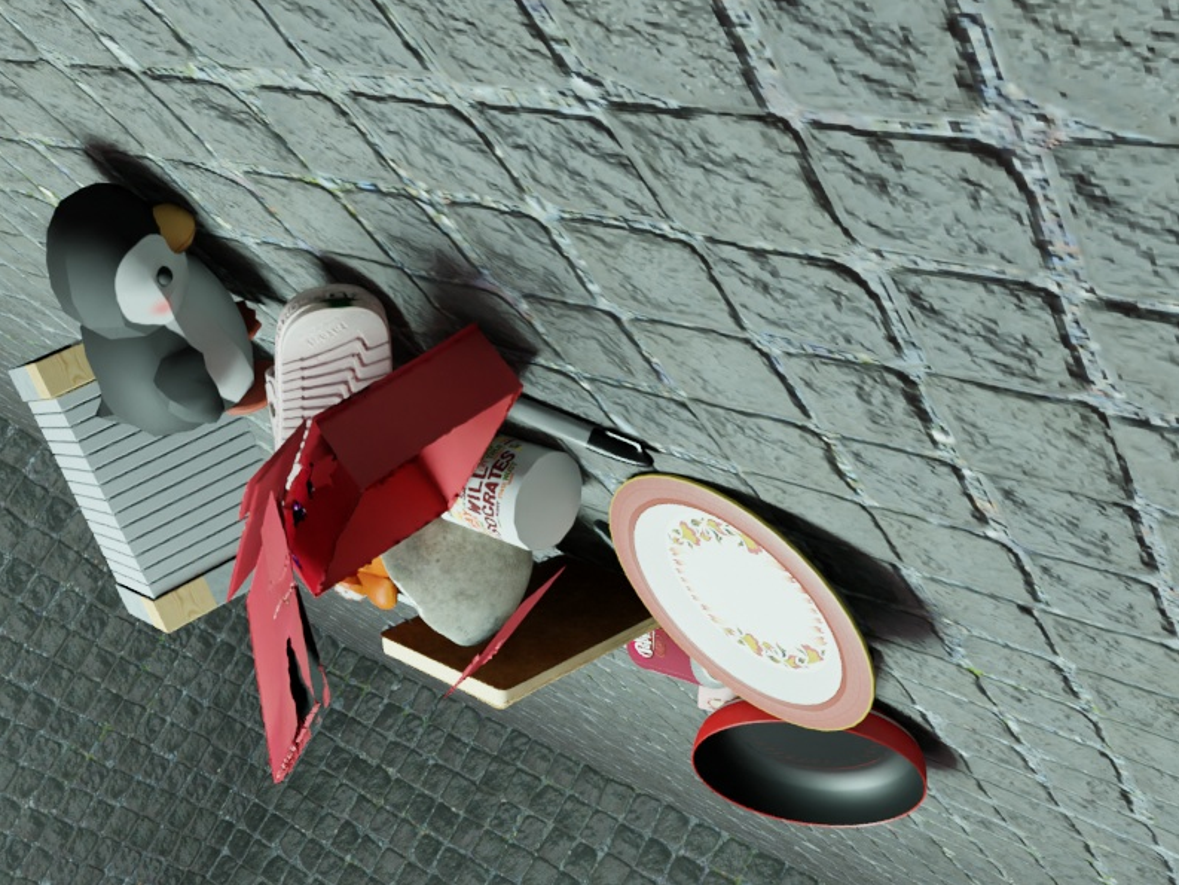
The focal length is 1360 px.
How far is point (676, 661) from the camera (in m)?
1.19
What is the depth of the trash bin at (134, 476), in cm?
120.1
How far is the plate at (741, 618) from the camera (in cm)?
95.6
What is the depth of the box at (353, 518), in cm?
85.7
